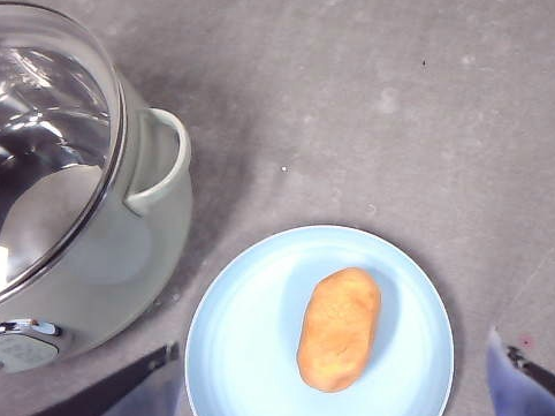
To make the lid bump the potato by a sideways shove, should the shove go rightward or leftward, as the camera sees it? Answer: rightward
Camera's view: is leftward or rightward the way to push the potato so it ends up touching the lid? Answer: leftward
